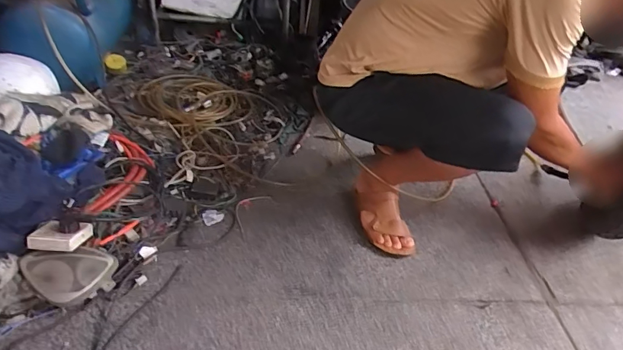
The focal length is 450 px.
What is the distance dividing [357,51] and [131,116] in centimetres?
80.5

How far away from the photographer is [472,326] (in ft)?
3.095

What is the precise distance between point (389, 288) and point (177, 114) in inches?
33.15

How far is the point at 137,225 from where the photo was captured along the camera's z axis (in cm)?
106.0

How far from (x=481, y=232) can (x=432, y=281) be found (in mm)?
255

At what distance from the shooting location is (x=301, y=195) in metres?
1.236

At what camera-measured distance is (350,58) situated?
3.331ft

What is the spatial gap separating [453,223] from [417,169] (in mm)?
304

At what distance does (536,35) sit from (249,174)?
77.1 centimetres

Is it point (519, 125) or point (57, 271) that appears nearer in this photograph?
point (519, 125)

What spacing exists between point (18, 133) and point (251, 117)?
636 mm

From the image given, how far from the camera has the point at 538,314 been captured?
98.2 centimetres

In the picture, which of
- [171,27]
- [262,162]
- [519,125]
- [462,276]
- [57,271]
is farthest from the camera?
[171,27]

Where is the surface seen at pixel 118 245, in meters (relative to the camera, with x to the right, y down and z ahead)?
(-0.423, 0.155, 0.986)

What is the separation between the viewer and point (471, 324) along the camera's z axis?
0.946 m

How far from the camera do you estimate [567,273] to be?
1.078 m

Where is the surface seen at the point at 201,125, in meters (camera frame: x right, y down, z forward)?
(-0.338, -0.152, 1.383)

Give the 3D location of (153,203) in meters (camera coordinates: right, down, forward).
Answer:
(-0.382, 0.069, 1.084)

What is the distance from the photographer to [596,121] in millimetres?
1787

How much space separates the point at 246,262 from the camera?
104.0 cm

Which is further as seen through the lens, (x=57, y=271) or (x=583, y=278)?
(x=583, y=278)

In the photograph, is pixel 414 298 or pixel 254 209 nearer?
pixel 414 298

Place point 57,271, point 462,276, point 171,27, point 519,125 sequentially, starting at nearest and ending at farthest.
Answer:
point 519,125 → point 57,271 → point 462,276 → point 171,27
